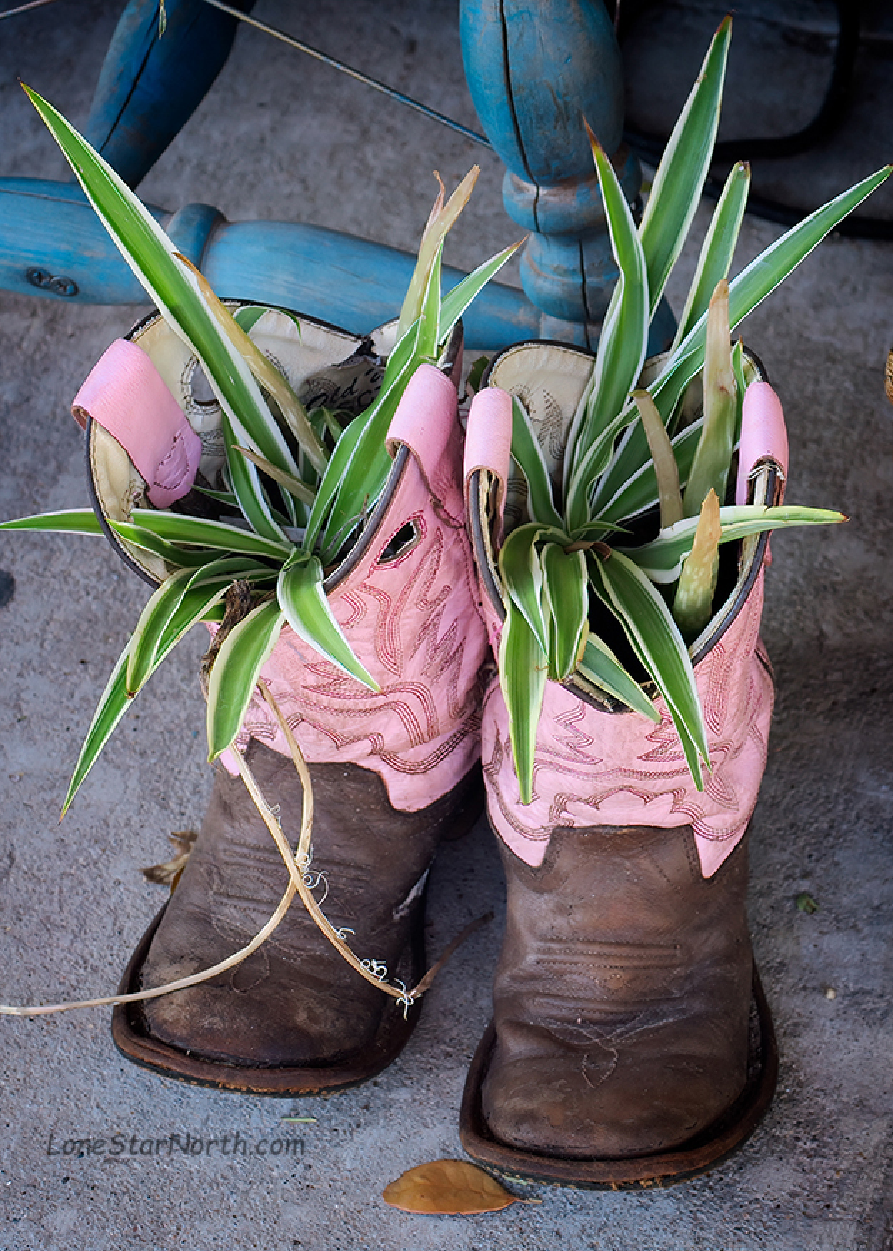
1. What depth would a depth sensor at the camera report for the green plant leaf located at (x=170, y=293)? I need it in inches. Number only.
17.2
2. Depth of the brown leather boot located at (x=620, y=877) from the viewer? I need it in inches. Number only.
18.3
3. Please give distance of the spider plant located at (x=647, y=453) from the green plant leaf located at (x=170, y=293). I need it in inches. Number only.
5.6
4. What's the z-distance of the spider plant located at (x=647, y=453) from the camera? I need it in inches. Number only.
18.1
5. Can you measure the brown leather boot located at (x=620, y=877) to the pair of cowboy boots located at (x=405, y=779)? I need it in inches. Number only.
2.8
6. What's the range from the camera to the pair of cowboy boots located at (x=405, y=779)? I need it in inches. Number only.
19.1
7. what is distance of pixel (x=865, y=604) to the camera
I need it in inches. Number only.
23.6
